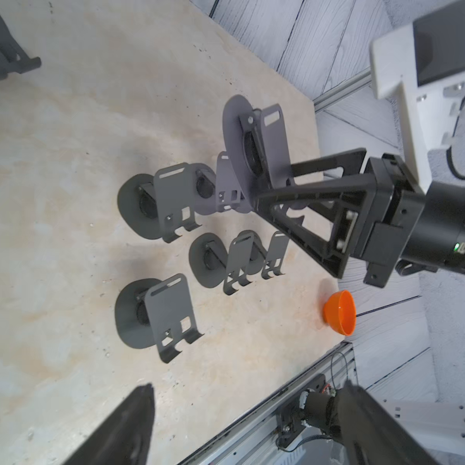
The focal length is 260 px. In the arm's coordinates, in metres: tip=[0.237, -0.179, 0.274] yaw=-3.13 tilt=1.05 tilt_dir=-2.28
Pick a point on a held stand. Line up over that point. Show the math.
Held stand: pixel (257, 140)
Going straight down, the gripper lands at: (48, 344)
Offset right in the image ≈ 0.048 m
Offset up in the image ≈ 0.135 m
Image right, in the arm's axes = (cos(yaw), sin(yaw)) = (cos(-3.13), sin(-3.13)) = (-1.000, -0.012)
Image up, in the arm's axes = (-sin(yaw), cos(yaw)) = (0.012, -1.000)
Move = offset right × image right + offset up × image up = 0.048 × (-1.000, -0.012) + 0.135 × (0.012, -1.000) = (-0.046, -0.136) m
New position = tip + move = (0.237, -0.179) + (-0.046, -0.136) = (0.191, -0.315) m
Length of the move = √((-0.046)² + (-0.136)²) = 0.144 m
Lined up before moving (within 0.02 m)? 0.144 ≥ 0.02, so no
